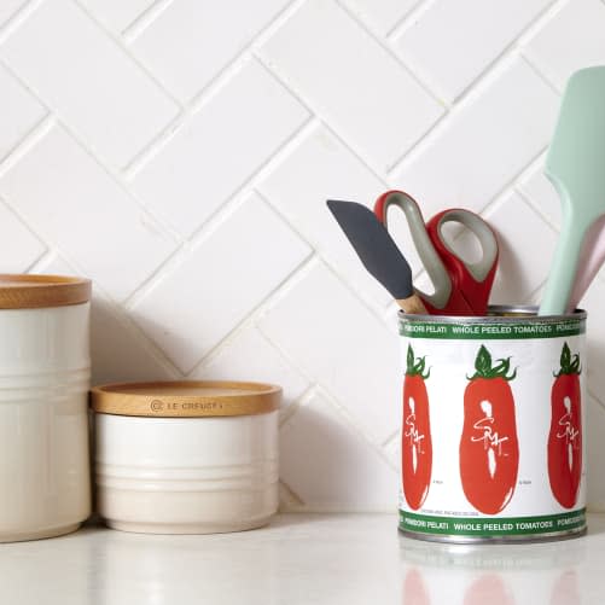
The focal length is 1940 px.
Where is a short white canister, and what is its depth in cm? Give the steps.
Position in the image: (187, 455)
Opposite edges: (96, 455), (277, 455)
Size in pixels = 277 - 96 = 181 px
True size ~ 9.7 cm
Distance = focal length * true size / size in pixels = 1940 * 9.7 / 181 = 104.0 cm
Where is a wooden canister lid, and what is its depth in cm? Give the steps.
Position in the image: (185, 399)
Opposite edges: (91, 399), (279, 399)
Size in pixels = 279 - 91 = 188 px
True size ~ 10.1 cm
Distance = focal length * true size / size in pixels = 1940 * 10.1 / 188 = 104.2 cm
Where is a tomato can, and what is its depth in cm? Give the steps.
Position in the image: (493, 426)
Opposite edges: (488, 540), (498, 306)
Size in pixels = sqrt((498 - 488)**2 + (540 - 306)**2) = 234 px
True size ~ 12.2 cm
Distance = focal length * true size / size in pixels = 1940 * 12.2 / 234 = 101.1 cm
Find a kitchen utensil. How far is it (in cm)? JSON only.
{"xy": [591, 161], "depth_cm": 106.7}
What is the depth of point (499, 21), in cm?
109.5
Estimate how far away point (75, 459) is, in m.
1.037
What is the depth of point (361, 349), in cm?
110.3
